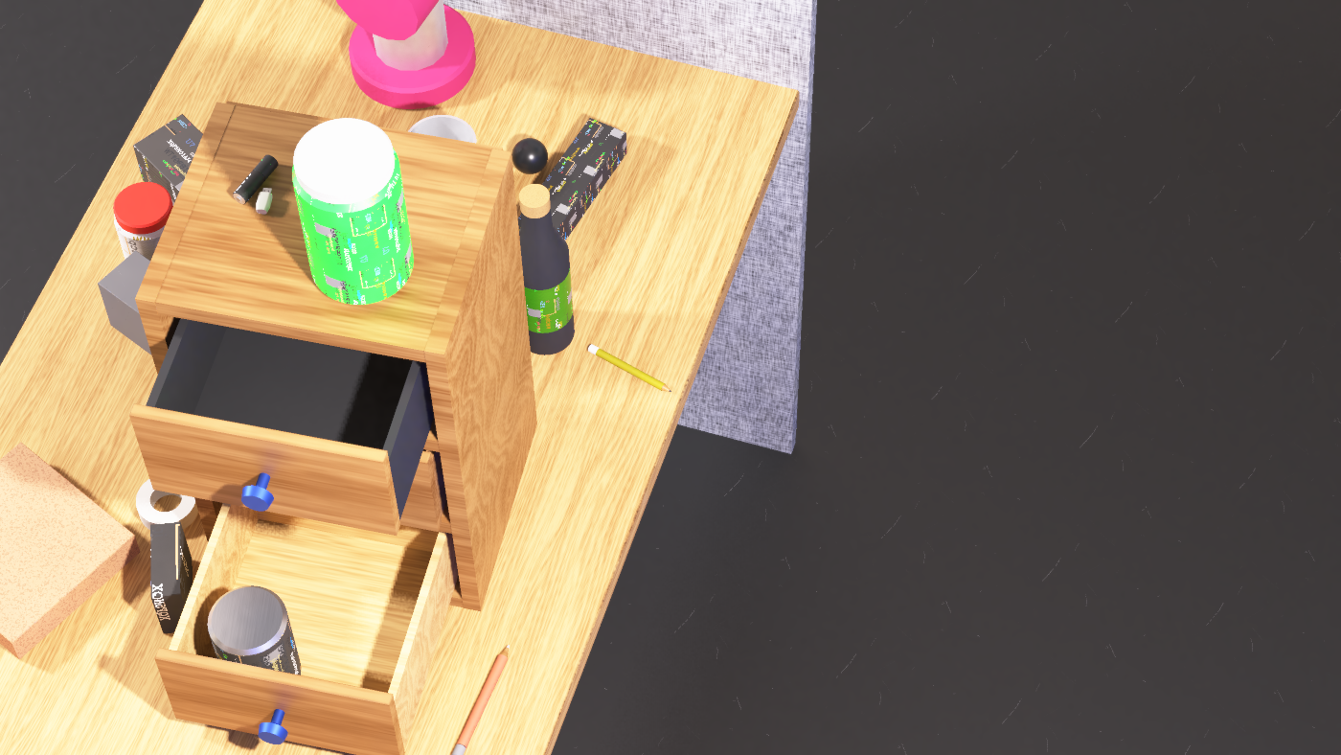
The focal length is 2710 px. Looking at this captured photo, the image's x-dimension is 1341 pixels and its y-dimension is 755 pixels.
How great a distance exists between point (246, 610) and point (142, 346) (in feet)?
1.435

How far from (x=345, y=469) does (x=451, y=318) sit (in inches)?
6.20

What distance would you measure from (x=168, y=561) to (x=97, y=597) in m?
0.110

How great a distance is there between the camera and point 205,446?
2.296 metres

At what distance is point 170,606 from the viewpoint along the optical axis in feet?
8.536

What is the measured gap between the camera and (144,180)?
9.655 ft

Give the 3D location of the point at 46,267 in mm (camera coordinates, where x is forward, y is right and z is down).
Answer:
(3831, -884, -155)

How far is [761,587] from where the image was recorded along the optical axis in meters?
3.524

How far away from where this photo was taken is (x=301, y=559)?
104.94 inches

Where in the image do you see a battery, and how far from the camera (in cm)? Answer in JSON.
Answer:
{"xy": [255, 179], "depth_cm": 238.0}

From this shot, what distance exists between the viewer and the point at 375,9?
2900 millimetres

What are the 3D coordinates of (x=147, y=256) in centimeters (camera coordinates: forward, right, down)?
(283.9, -54.9, -12.7)

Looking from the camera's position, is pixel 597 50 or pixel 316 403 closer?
pixel 316 403

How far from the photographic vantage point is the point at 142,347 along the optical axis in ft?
9.291

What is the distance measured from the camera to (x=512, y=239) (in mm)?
2486

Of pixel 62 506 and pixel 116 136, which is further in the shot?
pixel 116 136

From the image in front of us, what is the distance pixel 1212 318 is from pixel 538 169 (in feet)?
4.005

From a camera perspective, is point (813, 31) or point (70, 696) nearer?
point (70, 696)
